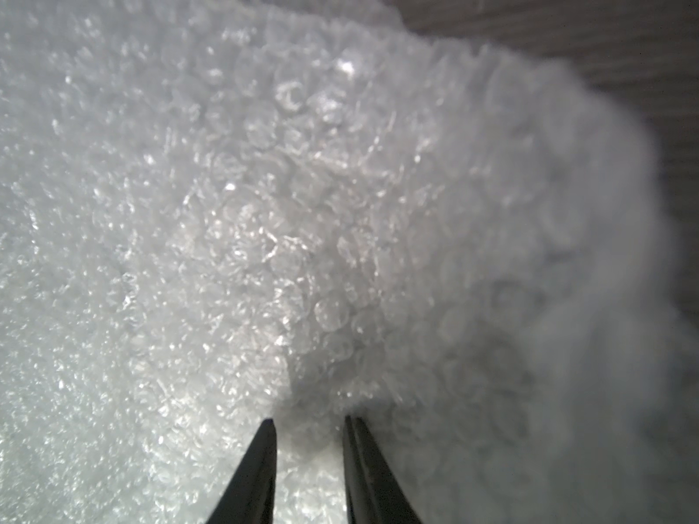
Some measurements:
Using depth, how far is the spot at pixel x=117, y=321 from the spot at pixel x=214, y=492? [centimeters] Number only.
7.6
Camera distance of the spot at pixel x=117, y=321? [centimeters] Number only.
11.3
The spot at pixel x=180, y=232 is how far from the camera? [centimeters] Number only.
9.7
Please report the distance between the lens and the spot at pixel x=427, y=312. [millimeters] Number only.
84
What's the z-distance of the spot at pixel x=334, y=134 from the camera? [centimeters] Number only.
7.8
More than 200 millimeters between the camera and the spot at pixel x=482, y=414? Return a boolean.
False
